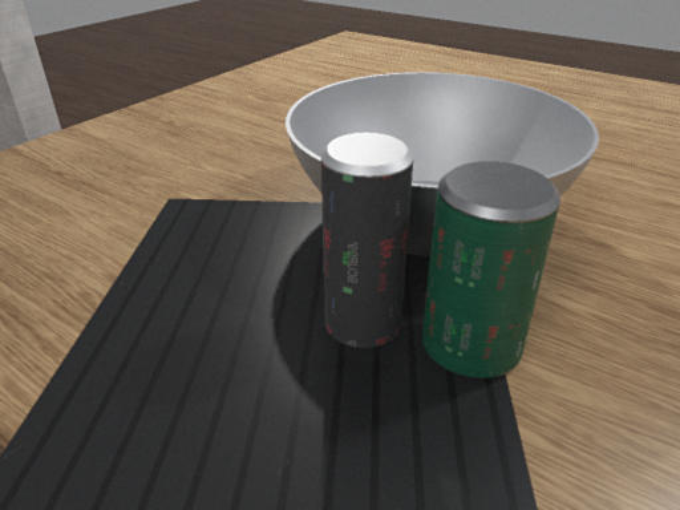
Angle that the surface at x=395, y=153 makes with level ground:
1°
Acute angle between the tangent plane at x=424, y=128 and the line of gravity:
34°
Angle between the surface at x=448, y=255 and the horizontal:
90°
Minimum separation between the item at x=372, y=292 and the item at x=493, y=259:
0.6 inches
